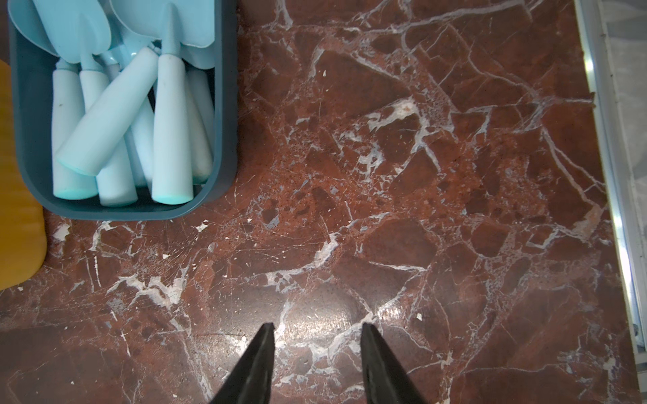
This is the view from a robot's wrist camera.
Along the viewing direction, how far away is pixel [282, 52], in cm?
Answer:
~23 cm
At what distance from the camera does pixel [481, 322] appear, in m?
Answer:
~0.23 m
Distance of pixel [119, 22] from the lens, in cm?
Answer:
~18 cm
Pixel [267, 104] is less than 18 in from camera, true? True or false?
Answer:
true
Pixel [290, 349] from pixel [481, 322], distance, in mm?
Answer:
~200 mm
